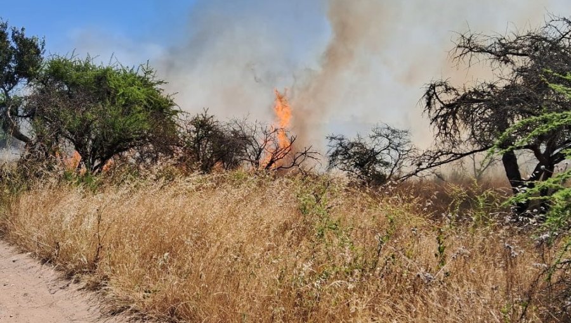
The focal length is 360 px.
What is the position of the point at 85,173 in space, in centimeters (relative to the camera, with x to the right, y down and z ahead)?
(-526, 31, 960)

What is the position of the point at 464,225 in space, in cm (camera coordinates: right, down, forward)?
(239, 86, 487)

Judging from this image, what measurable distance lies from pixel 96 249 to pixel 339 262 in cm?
314

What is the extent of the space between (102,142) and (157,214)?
6520 mm

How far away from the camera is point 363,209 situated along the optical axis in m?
6.38

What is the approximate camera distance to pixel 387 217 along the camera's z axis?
462 centimetres

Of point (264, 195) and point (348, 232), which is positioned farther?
point (264, 195)

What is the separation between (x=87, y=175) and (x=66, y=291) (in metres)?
5.44

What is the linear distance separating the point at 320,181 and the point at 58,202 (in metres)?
4.81

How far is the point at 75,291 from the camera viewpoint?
412cm

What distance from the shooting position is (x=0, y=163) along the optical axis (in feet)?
27.7

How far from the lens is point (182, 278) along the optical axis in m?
3.55

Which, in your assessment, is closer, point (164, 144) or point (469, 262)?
point (469, 262)

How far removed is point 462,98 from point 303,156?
27.9 feet

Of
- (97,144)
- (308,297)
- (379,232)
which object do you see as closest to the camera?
(308,297)

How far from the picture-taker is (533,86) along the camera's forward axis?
23.2 feet

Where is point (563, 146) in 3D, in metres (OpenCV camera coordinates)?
(5.49, -0.29, 7.20)

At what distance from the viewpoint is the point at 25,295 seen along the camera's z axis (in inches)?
164

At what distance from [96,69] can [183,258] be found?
15363 millimetres

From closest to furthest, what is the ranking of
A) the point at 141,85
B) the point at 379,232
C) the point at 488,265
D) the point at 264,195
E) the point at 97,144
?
the point at 488,265 < the point at 379,232 < the point at 264,195 < the point at 97,144 < the point at 141,85

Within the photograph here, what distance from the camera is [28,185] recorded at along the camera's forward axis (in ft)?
25.2

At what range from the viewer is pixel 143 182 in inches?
292

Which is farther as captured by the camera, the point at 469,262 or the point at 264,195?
the point at 264,195
